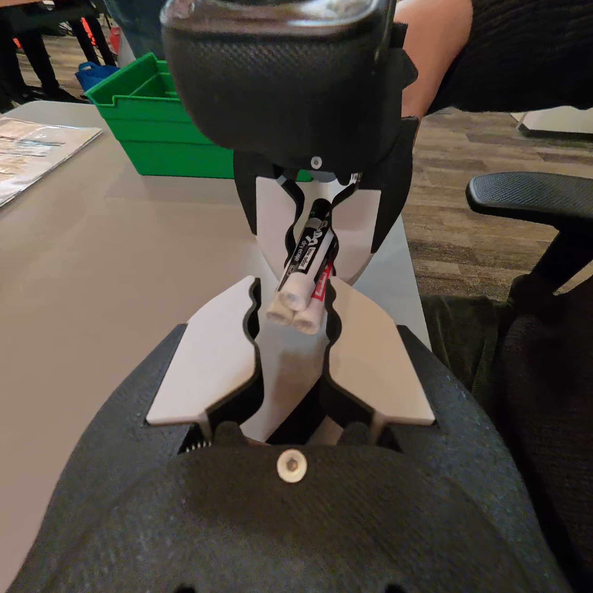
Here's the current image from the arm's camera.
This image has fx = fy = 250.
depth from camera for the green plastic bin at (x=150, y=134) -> 328 millimeters
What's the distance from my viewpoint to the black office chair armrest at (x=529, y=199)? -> 289 millimeters
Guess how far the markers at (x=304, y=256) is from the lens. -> 160 millimeters
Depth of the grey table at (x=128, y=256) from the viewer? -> 282 millimeters
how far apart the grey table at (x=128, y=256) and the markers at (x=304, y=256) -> 231 millimeters
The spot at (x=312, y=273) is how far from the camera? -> 153 millimeters
